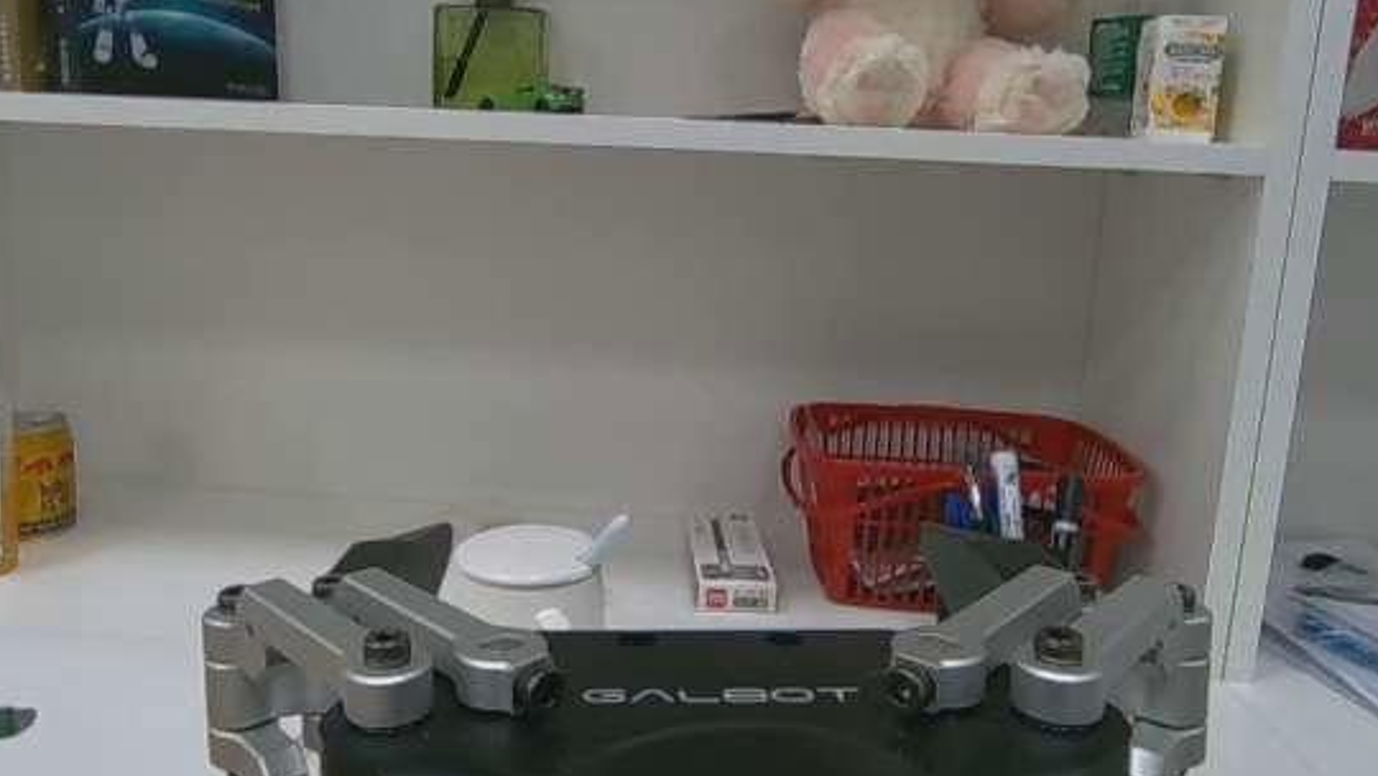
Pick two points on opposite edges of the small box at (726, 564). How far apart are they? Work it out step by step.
Physical size ~ 6.0 cm
Edge pixels: (692, 568), (768, 561)
Size in the image = sqrt((768 - 692)**2 + (568 - 561)**2) = 76 px
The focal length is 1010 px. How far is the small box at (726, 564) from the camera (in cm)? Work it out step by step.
Distance from the camera = focal length * physical size / size in the image = 1010 * 6.0 / 76 = 79.7 cm
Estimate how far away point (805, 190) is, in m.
0.85
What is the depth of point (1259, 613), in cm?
64.2
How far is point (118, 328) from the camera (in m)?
0.90
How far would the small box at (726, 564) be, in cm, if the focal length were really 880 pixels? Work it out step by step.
Distance from the camera = focal length * physical size / size in the image = 880 * 6.0 / 76 = 69.5 cm
